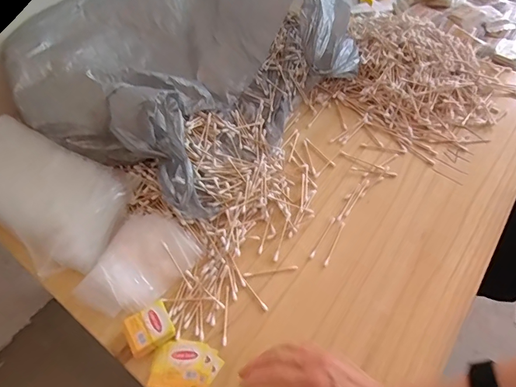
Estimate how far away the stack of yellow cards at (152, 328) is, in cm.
45.9
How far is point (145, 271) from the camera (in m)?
0.494
